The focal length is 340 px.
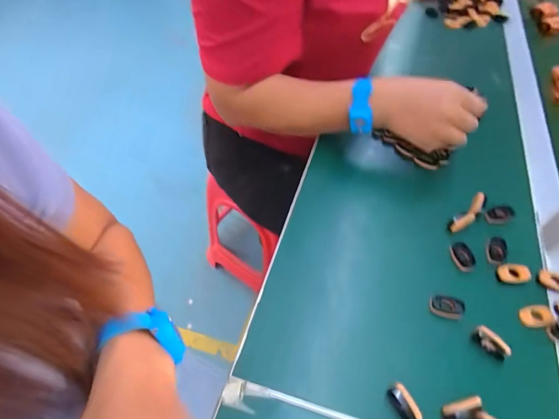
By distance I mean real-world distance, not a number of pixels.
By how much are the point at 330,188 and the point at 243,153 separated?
20.2 centimetres

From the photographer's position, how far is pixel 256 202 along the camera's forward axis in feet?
2.216

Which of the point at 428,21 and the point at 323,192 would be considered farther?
the point at 428,21

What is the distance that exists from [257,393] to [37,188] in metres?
0.239

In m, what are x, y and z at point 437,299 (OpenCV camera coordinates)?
(0.167, 0.096, 0.359)

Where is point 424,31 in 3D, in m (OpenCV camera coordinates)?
(0.308, -0.374, 0.753)

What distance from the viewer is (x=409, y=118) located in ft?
1.382

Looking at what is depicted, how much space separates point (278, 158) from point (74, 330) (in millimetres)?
486

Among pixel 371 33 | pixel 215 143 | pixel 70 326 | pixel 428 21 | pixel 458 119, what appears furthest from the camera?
pixel 428 21

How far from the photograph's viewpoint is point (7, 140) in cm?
20.0

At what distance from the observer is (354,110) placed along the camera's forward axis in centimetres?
44.7

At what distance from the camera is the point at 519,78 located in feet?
2.579

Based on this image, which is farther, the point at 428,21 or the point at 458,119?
the point at 428,21

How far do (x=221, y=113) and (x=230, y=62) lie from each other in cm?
8.2

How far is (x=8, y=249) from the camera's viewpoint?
6.52 inches

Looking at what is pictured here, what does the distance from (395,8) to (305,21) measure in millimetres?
130

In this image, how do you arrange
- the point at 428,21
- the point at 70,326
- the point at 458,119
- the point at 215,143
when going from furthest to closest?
the point at 428,21 > the point at 215,143 > the point at 458,119 > the point at 70,326

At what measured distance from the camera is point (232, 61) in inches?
17.99

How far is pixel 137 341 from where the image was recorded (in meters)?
0.224

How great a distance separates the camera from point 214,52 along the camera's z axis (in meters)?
0.457

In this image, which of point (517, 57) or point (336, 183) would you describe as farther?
point (517, 57)

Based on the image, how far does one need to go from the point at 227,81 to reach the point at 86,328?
37.1 cm

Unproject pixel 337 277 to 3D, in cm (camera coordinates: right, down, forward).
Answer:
(9.3, 11.0, 54.4)
